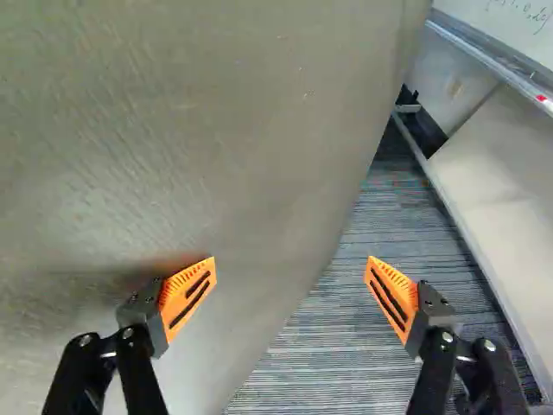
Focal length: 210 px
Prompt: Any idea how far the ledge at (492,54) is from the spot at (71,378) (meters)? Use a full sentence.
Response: From the ledge at (492,54) to the spot at (71,378) it is 1.322 m.

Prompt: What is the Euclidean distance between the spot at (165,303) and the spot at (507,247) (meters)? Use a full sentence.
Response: A straight line from the spot at (165,303) to the spot at (507,247) would be 1.269 m long.

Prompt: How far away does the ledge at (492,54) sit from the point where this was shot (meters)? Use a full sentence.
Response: The camera depth at the ledge at (492,54) is 0.760 m.

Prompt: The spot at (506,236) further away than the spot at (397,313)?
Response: Yes.

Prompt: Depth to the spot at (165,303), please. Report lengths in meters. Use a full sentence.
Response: From where the picture was taken, the spot at (165,303) is about 0.123 m away.

